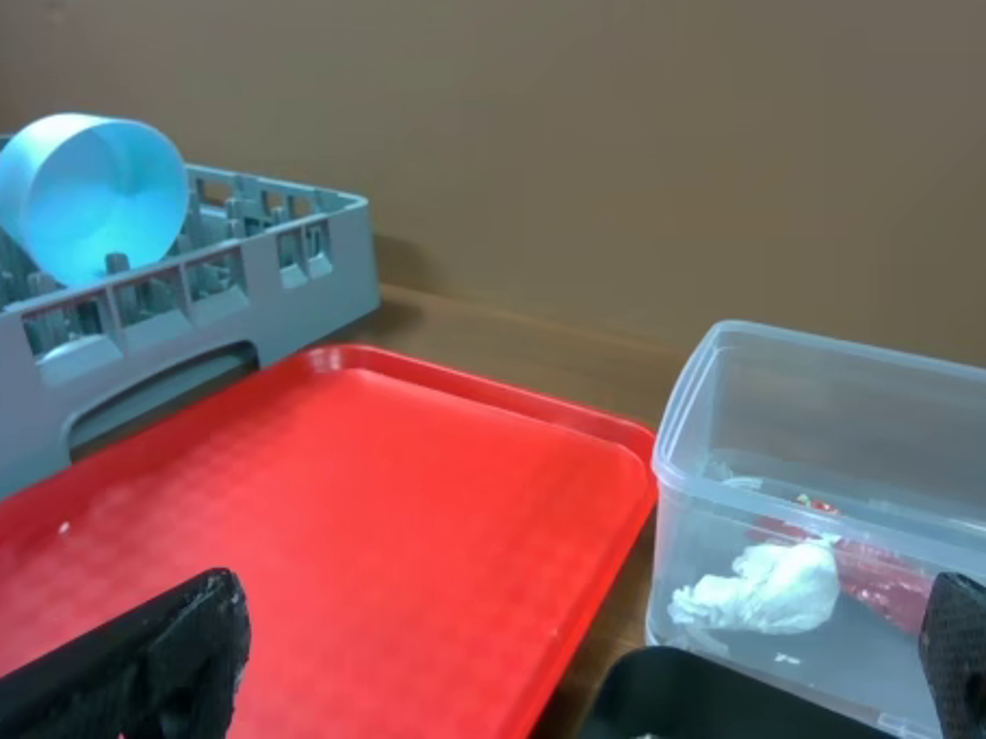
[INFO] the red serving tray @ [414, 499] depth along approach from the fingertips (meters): 0.257
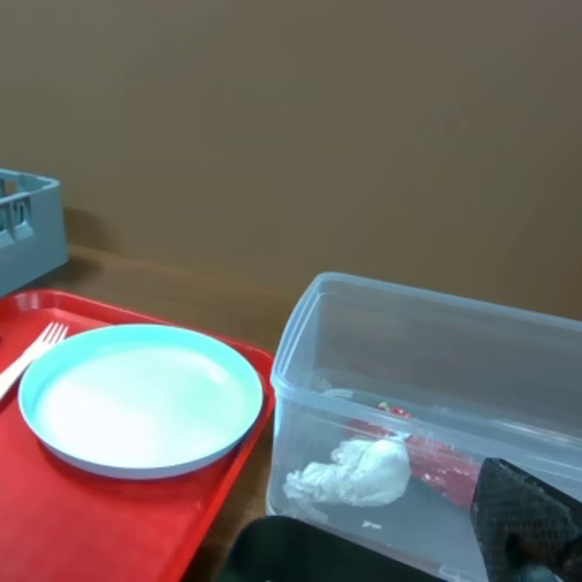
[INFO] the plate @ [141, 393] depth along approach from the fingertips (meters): 0.275
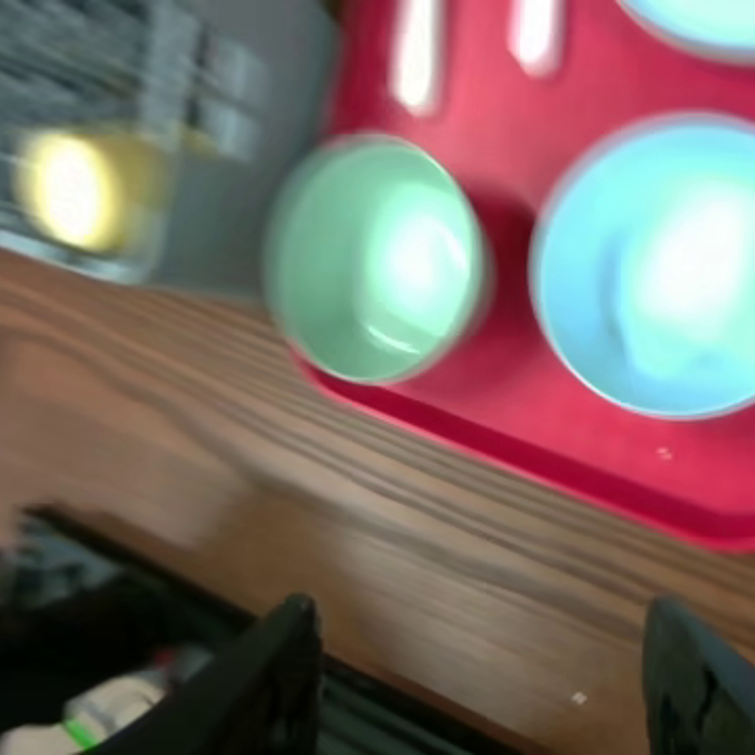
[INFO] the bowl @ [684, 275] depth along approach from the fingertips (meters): 0.234
